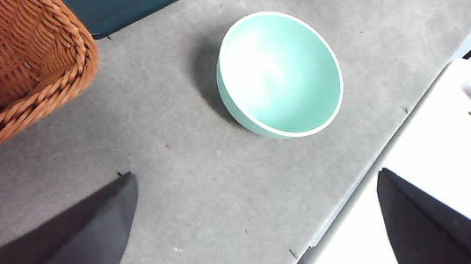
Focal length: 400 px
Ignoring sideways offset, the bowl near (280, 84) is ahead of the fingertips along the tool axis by 28 centimetres.
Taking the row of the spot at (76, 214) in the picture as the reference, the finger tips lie above it.
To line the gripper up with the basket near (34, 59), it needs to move 17 centimetres to the left.
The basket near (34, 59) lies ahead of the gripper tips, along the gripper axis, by 19 centimetres.
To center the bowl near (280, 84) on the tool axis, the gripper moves 2 centimetres to the right and 7 centimetres down.
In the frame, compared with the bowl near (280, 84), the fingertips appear lower.
